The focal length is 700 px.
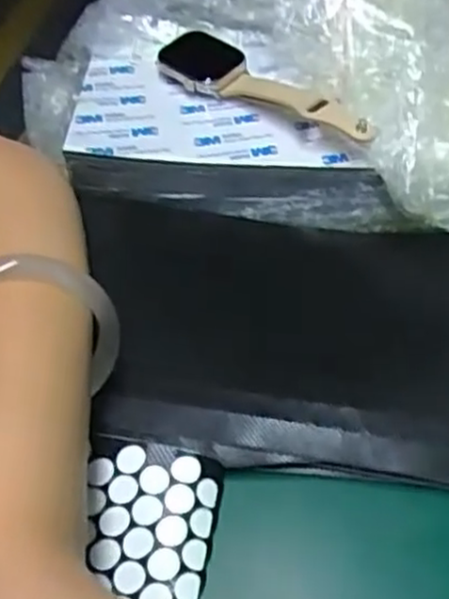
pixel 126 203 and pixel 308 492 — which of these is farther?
pixel 126 203

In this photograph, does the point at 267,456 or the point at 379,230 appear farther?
the point at 379,230

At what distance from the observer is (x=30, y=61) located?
0.399 metres

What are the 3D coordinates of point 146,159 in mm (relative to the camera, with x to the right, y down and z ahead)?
(-36, -65, 334)

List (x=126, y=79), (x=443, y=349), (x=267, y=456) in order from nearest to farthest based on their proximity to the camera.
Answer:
1. (x=267, y=456)
2. (x=443, y=349)
3. (x=126, y=79)

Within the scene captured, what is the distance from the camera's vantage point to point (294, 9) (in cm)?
36.4

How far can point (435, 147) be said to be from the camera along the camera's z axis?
0.314 metres

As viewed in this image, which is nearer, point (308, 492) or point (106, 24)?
point (308, 492)

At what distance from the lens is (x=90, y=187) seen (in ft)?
1.140

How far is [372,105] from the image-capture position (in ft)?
1.093

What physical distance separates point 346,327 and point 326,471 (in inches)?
4.40

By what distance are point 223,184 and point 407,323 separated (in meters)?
0.113

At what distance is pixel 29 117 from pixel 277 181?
6.08 inches

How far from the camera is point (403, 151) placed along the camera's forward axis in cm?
31.0

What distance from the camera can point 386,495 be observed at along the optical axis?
255mm

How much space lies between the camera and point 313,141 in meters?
0.340

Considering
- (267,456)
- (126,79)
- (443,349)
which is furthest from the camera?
(126,79)

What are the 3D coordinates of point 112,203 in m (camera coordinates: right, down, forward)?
(-0.054, -0.047, 0.353)

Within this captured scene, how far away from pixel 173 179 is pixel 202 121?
3.6cm

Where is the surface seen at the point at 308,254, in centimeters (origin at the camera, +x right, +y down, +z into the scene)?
(4.1, -2.2, 34.1)

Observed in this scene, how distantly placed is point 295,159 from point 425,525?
0.568 feet

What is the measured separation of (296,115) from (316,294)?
0.294 ft

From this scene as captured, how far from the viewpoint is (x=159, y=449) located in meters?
0.250
